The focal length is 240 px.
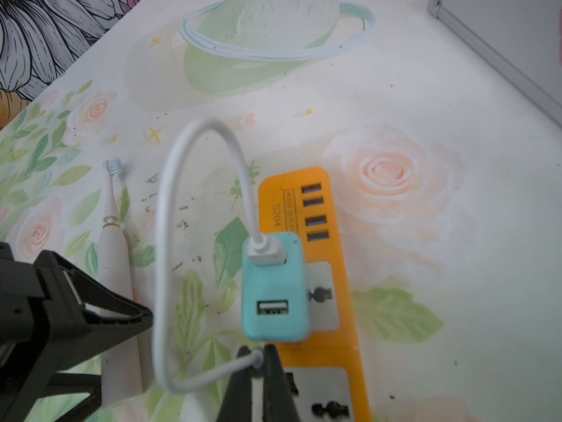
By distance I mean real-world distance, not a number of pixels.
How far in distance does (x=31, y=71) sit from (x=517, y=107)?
678 millimetres

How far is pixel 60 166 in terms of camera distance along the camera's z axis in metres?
0.294

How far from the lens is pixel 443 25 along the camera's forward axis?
23.0 centimetres

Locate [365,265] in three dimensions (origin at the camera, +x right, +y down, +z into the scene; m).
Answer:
(0.055, 0.034, 0.162)

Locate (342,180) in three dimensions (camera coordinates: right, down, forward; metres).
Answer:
(0.047, -0.022, 0.191)

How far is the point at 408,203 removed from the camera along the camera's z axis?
0.173 meters

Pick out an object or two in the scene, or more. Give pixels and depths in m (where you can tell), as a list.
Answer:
- electric toothbrush [115,262]: 0.188 m
- orange power strip [293,175]: 0.166 m
- short white cable [162,255]
- teal USB adapter [273,289]

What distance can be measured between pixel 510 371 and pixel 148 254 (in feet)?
0.822

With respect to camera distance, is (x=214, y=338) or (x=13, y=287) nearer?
(x=13, y=287)

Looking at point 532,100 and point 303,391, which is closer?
point 303,391

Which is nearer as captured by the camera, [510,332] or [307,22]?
[510,332]

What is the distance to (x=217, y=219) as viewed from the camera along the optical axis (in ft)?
0.658

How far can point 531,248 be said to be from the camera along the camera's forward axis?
0.488 ft

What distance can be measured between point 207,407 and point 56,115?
0.462 meters

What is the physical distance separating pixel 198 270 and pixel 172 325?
0.042m

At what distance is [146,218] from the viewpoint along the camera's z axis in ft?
0.717

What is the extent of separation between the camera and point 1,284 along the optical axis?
0.289 feet

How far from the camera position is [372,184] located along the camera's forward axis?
0.603 feet
